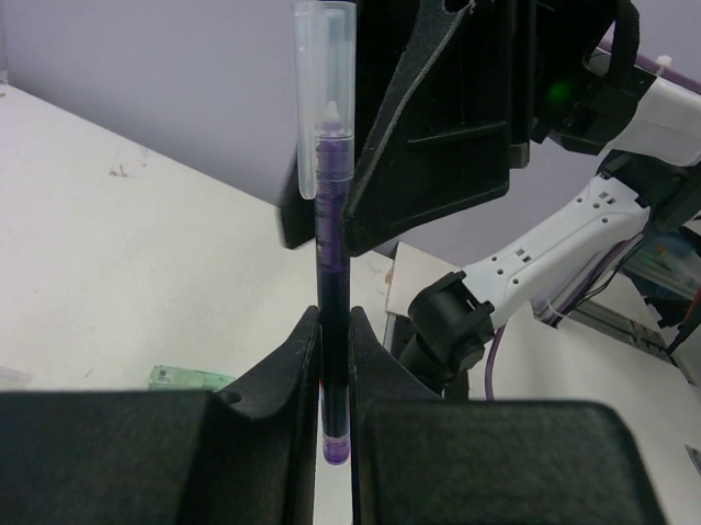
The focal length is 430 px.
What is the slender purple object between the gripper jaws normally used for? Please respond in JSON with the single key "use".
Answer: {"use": "writing or drawing"}
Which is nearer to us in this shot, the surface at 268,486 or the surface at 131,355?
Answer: The surface at 268,486.
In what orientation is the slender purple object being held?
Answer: Upright, nearly vertical
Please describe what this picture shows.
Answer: A purple pen with a clear cap is held between dark gripper jaws in the foreground, while a black and white robot arm reaches toward it above a white table.
